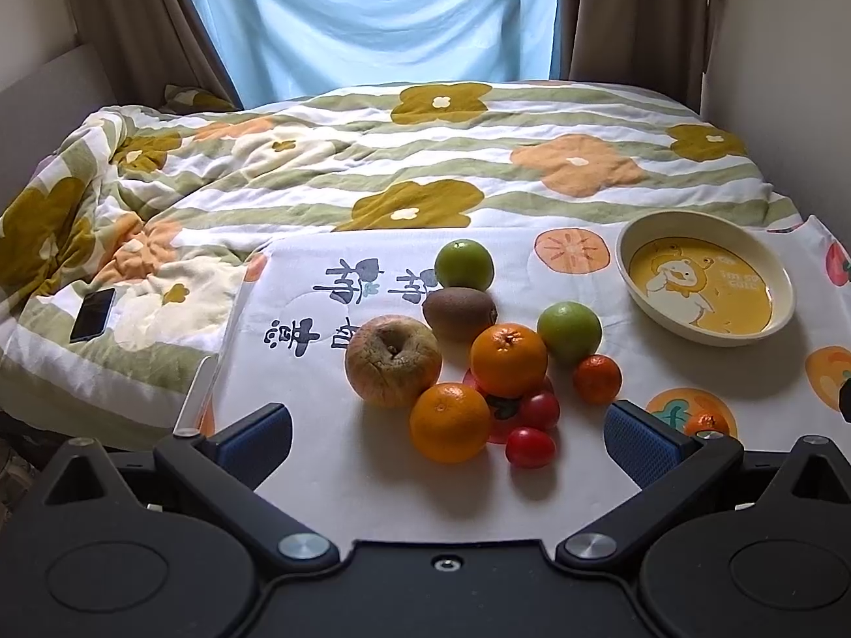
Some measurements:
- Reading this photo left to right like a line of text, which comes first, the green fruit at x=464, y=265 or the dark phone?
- the dark phone
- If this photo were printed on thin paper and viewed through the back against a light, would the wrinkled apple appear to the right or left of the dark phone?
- left
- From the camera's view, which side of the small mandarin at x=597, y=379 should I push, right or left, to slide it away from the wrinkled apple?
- left
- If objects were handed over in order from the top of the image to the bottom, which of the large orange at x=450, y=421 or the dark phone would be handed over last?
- the large orange
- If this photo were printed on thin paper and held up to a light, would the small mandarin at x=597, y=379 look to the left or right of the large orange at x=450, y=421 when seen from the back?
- left
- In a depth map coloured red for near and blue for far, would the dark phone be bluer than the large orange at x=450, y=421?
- yes
